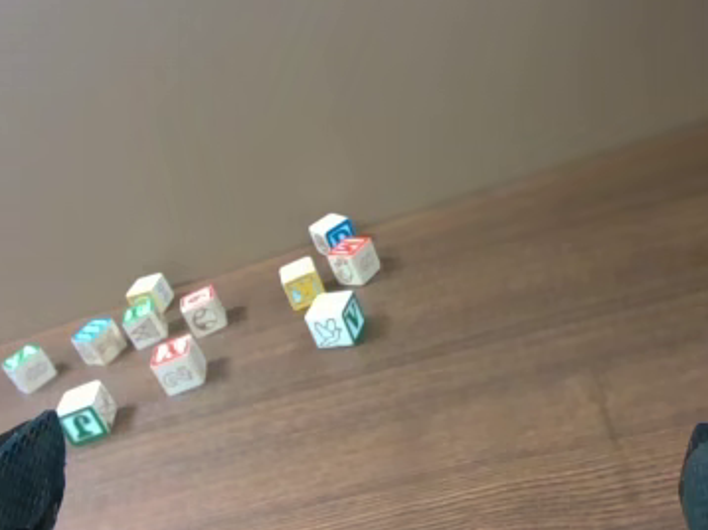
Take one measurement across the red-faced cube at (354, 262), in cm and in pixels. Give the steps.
Physical size ≈ 4.2 cm
Opposite edges: (329, 262), (378, 262)
Size in pixels = 378 − 329 = 49 px
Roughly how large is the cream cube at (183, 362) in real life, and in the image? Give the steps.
Physical size ≈ 3.7 cm
Opposite edges: (157, 376), (203, 353)
Size in pixels = √((203 − 157)² + (376 − 353)²) = 51 px
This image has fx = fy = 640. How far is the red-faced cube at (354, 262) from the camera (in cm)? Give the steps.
Depth = focal length × physical size ÷ size in pixels = 640 × 4.2 ÷ 49 = 54.9 cm
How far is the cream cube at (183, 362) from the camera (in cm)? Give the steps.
Depth = focal length × physical size ÷ size in pixels = 640 × 3.7 ÷ 51 = 46.4 cm
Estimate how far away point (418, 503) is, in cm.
32.1
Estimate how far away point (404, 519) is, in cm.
31.5
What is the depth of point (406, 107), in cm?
59.4
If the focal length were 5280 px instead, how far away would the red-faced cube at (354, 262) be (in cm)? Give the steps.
Depth = focal length × physical size ÷ size in pixels = 5280 × 4.2 ÷ 49 = 452.6 cm
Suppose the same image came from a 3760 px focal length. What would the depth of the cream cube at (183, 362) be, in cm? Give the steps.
Depth = focal length × physical size ÷ size in pixels = 3760 × 3.7 ÷ 51 = 272.8 cm
